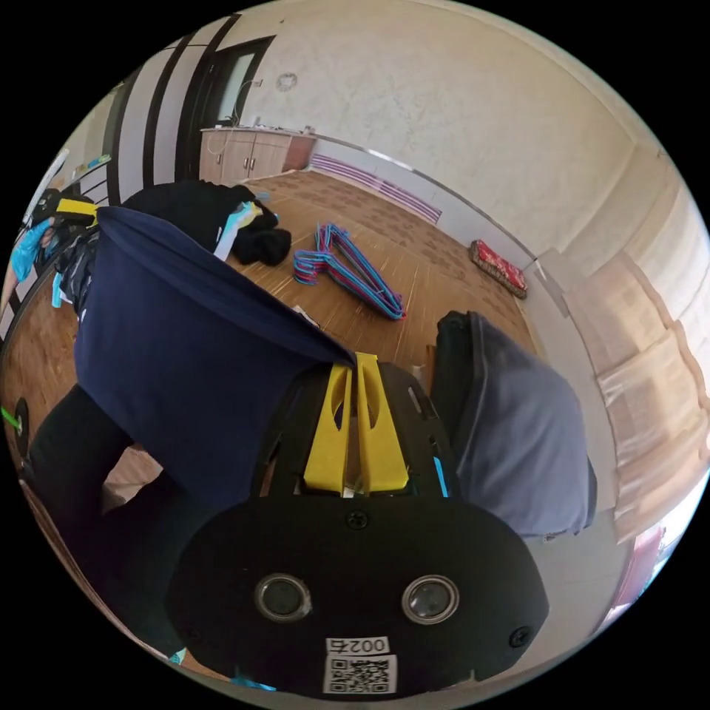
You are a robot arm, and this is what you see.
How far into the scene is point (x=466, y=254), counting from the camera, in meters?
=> Approximately 2.12 meters
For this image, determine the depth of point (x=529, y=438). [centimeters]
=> Approximately 25 centimeters
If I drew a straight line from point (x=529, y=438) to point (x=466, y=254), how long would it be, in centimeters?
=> Approximately 256 centimeters
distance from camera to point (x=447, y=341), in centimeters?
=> Approximately 44 centimeters
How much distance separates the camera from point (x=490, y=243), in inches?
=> Approximately 86 inches
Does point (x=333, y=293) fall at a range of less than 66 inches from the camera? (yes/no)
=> Yes
